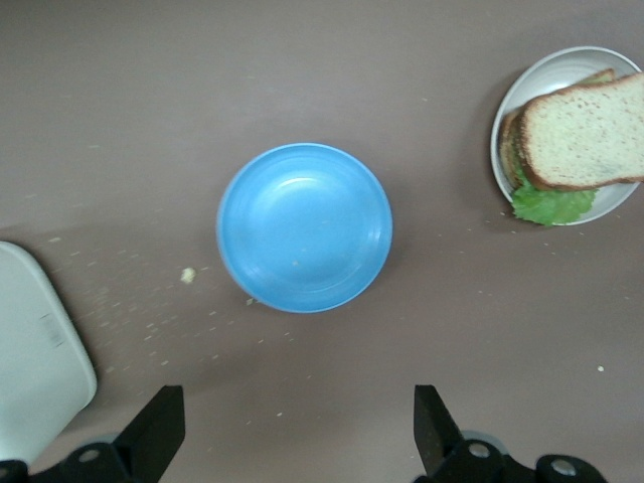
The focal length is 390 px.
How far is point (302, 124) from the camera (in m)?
0.45
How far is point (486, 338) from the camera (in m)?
0.52
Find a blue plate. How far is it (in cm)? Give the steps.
Position in the image: (305, 226)
Opposite edges: (217, 227), (391, 227)
Span in pixels = 391 - 217 = 174 px
True span ~ 20.1 cm
Distance from the camera = focal length * true span / span in pixels = 390 * 20.1 / 174 = 45.1 cm
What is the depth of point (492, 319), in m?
0.52
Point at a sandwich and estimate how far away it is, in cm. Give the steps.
Position in the image: (571, 143)
Opposite edges: (557, 91), (597, 189)
Span in pixels = sqrt((597 - 557)**2 + (189 - 91)**2) = 106 px
True span ~ 12.1 cm
Distance from the camera = focal length * true span / span in pixels = 390 * 12.1 / 106 = 44.5 cm
